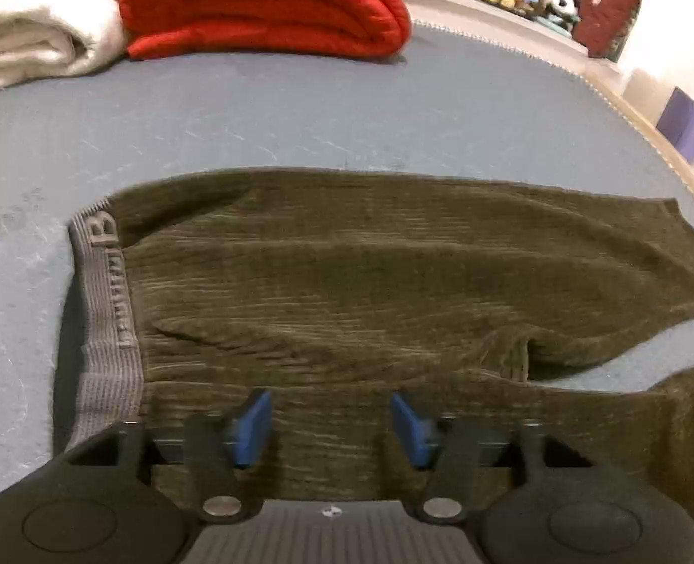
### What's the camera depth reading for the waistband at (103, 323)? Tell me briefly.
21.5 centimeters or so.

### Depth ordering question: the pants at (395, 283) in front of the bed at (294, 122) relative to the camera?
yes

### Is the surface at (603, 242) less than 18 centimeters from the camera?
no

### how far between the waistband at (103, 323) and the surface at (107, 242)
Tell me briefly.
roughly 6.6 centimeters

